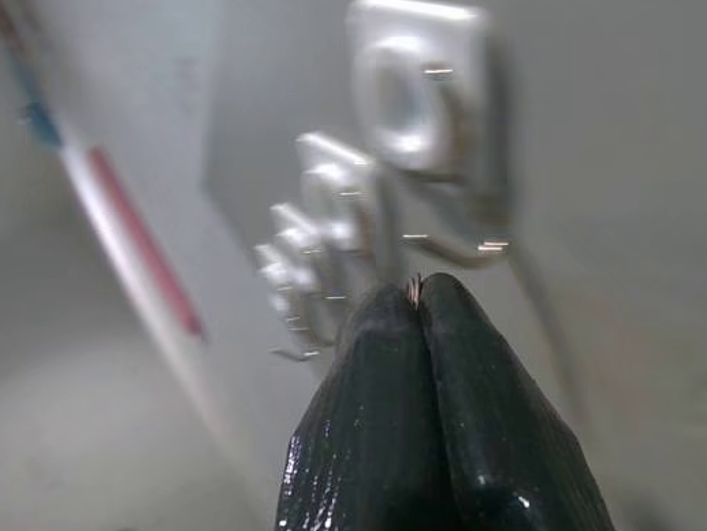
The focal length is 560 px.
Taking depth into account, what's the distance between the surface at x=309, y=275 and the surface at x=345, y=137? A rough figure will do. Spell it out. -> ninety-one millimetres
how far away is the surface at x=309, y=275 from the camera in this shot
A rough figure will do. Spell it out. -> two hundred forty-five millimetres
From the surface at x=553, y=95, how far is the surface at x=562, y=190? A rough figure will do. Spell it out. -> eighteen millimetres
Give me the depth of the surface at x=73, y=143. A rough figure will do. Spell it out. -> eight hundred fifty-two millimetres
